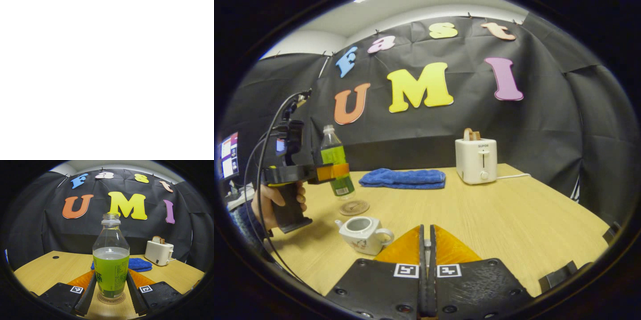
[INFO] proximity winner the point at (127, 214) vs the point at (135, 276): the point at (135, 276)
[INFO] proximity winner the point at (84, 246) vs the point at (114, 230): the point at (114, 230)
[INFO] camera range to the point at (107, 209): 51.1 cm
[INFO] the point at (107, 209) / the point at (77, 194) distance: 38.8 cm
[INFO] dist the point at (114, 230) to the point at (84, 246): 48.2 cm
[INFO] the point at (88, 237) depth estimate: 52.2 cm
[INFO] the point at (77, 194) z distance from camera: 51.8 cm
